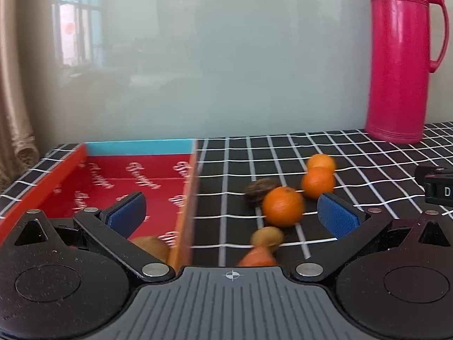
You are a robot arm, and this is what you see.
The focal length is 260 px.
Question: which one is more distant the dark brown fruit at pixel x=261, y=190 or the red tray
A. the red tray
B. the dark brown fruit
Answer: A.

Question: I want to know how far the small yellowish fruit at pixel x=267, y=236 is from the red tray at pixel x=135, y=169.
A. 11.5 centimeters
B. 22.0 centimeters
Answer: B.

Question: Determine whether the orange is wider than 6.9 centimeters.
A. Yes
B. No
Answer: B.

Question: What's the 3D distance the orange at pixel x=283, y=206 to the table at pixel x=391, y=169?
A. 40.3 centimeters
B. 12.2 centimeters
C. 22.2 centimeters
D. 73.1 centimeters
Answer: C.

Question: whats closer to the camera the table or the small yellowish fruit at pixel x=267, y=236
A. the table
B. the small yellowish fruit
Answer: B.

Question: depth of the orange
A. 37.9 centimeters
B. 24.4 centimeters
Answer: B.

